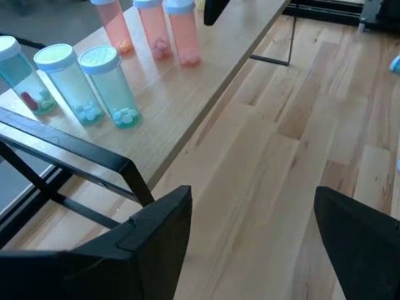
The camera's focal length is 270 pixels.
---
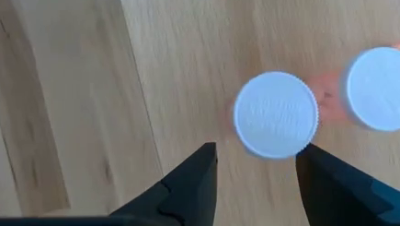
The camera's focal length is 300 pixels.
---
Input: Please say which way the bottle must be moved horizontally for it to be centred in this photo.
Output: Left.
